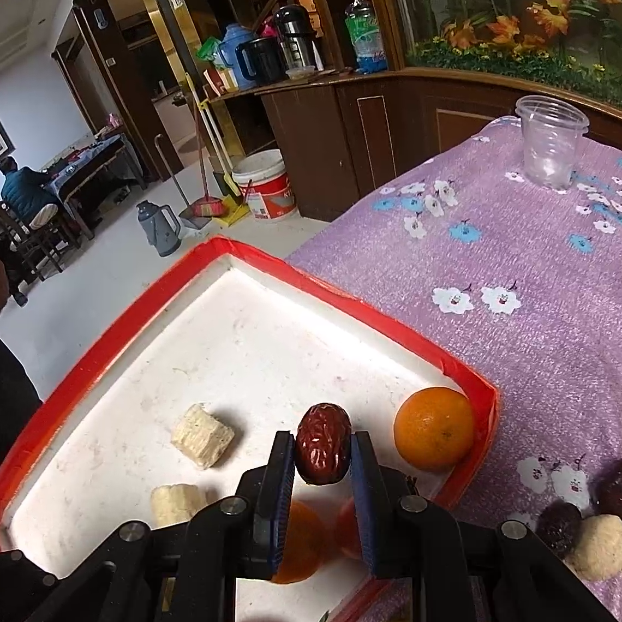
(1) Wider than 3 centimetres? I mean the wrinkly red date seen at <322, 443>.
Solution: no
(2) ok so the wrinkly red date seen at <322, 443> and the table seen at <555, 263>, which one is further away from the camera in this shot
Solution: the table
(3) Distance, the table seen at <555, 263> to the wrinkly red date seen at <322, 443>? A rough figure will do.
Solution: about 21 centimetres
